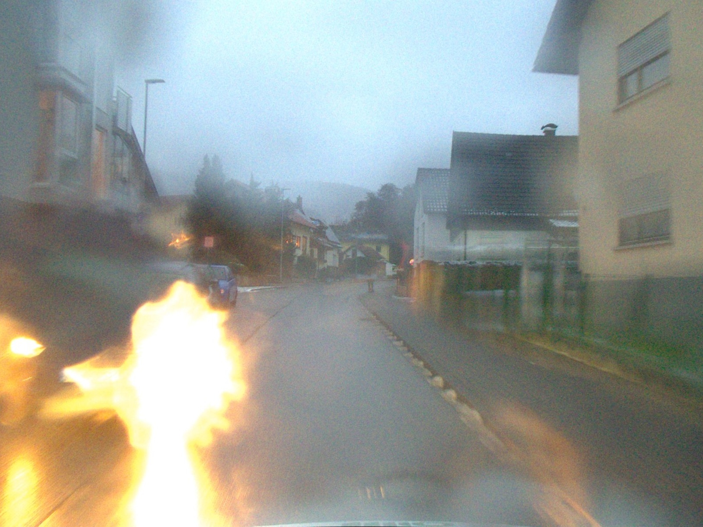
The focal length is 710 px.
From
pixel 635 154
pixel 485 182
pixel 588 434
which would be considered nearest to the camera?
pixel 588 434

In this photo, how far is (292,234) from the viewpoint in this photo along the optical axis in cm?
6575

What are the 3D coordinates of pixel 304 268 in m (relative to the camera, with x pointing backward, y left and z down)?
(-75.71, 5.05, 0.56)

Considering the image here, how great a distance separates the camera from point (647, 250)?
540 inches

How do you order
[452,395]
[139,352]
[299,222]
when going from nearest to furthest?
[139,352]
[452,395]
[299,222]

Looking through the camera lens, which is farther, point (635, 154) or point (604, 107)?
point (604, 107)

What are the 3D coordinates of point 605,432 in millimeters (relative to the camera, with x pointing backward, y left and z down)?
(-5990, -2152, 1370)

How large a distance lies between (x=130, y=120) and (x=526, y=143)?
82.4 ft

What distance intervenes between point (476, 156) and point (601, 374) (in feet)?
108

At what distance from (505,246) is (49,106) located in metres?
25.2

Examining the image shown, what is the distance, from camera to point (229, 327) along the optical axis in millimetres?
16385

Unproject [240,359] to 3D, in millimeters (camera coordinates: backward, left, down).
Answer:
(-10847, 1697, 1399)

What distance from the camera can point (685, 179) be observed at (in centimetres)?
1256

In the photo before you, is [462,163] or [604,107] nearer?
[604,107]

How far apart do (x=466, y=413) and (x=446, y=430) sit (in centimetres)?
77

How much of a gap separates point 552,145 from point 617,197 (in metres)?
28.0

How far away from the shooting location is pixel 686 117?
12.5 meters

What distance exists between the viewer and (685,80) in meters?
12.6

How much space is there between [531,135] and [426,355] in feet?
110

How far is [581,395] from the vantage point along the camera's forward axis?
759 centimetres

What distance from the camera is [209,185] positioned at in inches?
2194

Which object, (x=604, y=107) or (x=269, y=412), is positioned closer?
(x=269, y=412)

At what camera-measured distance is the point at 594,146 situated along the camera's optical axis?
15.9 m
